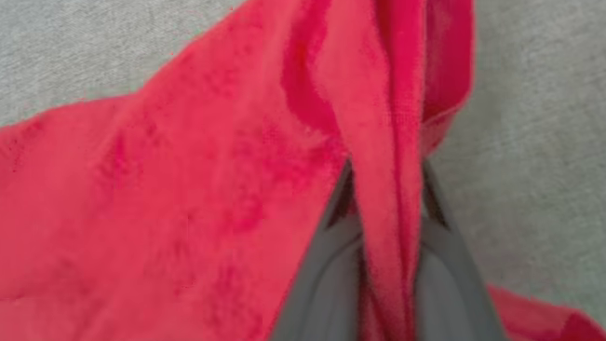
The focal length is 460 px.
> Looking at this photo, what's the depth of pixel [181, 72], in m?
Roughly 0.165 m
> Looking at this photo, what's the depth of pixel [475, 174], in m?
Roughly 0.133 m
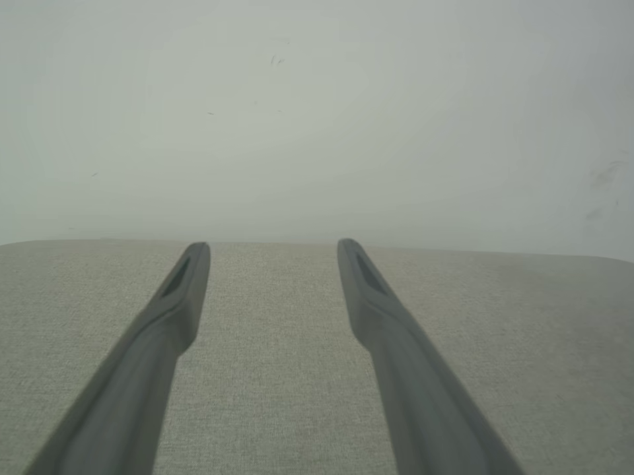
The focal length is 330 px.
> Looking at this photo, what's the depth of pixel [633, 101], in m?
Roughly 0.666 m
> Looking at this photo, what's the depth of pixel [29, 326], in m?
Roughly 0.265 m
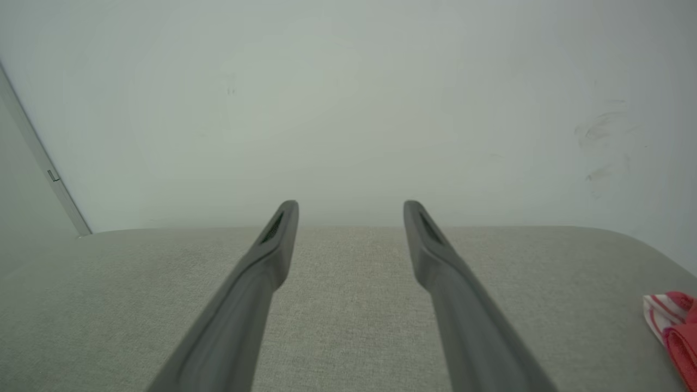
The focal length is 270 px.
> Looking at this photo, what's the depth of pixel [225, 16], in m?
Roughly 0.534 m
> Looking at this photo, what's the depth of pixel [88, 164], in m?
Roughly 0.753 m
